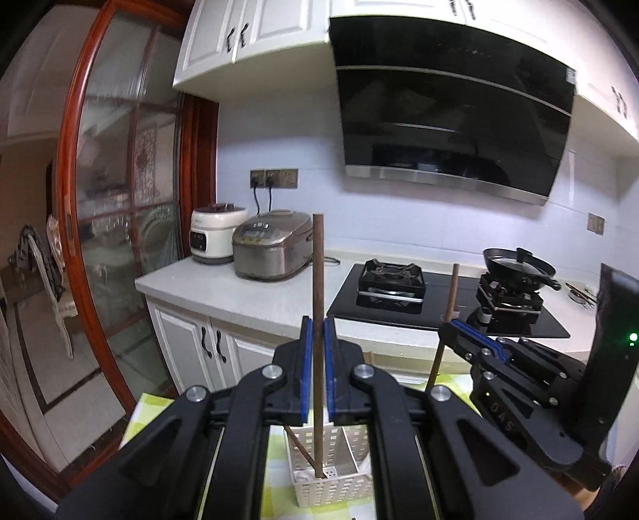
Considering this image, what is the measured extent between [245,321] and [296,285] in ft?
0.80

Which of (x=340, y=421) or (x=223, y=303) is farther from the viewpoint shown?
(x=223, y=303)

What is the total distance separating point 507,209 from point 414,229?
46.6 cm

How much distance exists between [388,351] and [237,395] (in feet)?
1.75

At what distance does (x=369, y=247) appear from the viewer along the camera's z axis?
1.10 metres

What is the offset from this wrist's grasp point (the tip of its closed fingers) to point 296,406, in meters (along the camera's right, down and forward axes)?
(-0.006, 0.008, -0.066)

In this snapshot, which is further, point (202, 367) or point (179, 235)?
point (179, 235)

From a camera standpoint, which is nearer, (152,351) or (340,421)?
(340,421)

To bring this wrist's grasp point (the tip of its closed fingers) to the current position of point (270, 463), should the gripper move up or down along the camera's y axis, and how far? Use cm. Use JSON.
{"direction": "down", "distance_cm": 30.7}

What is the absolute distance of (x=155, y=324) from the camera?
857 millimetres

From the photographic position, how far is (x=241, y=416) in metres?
0.06

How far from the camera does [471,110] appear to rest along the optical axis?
0.59 metres

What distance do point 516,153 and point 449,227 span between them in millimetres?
450

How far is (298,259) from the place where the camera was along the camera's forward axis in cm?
90.8

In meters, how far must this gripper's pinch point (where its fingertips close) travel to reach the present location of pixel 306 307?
0.57

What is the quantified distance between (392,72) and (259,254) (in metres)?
0.76

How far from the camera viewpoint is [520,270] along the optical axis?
0.62 meters

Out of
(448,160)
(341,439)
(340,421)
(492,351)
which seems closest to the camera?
(340,421)

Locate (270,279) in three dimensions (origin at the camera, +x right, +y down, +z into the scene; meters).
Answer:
(-0.165, 0.054, 0.845)

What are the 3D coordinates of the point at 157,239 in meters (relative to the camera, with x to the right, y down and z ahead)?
(-0.829, -0.121, 1.067)

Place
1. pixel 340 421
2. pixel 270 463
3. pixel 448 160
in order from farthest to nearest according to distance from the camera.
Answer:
pixel 448 160, pixel 270 463, pixel 340 421

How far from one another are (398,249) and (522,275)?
1.879 feet

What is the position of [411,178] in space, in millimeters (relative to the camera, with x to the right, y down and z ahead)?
(365, -331, 875)

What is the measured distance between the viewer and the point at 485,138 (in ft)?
2.10

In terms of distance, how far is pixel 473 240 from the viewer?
0.94m

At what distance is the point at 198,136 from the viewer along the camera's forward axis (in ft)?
3.64

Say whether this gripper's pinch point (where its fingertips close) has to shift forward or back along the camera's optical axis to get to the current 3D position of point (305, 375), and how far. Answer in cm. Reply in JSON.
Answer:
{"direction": "back", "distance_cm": 5.3}
